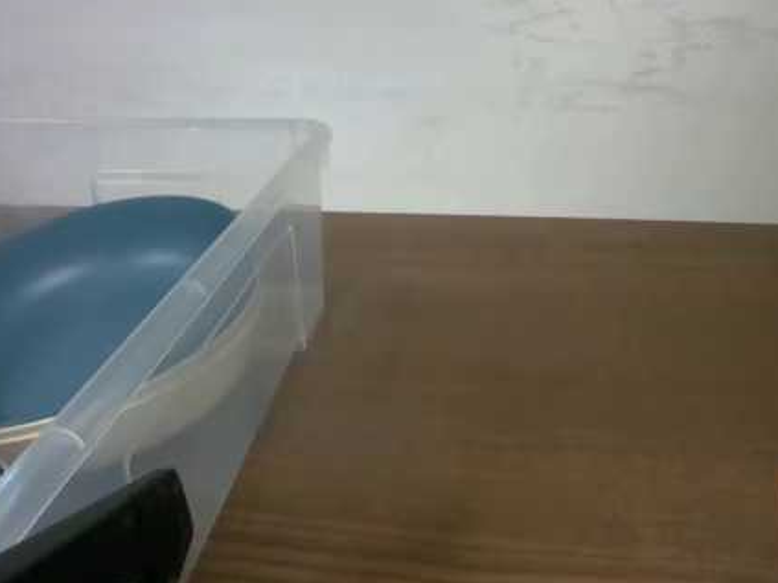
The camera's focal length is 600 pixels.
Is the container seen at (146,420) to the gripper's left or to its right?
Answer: left
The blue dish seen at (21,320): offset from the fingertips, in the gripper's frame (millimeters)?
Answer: left: 291, down: 107 and forward: 259
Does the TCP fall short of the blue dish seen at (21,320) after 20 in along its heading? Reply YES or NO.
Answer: NO.
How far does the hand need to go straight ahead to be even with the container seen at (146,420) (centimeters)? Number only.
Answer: 9.5
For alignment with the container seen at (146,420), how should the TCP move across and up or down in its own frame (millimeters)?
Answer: left: 114 and down: 57
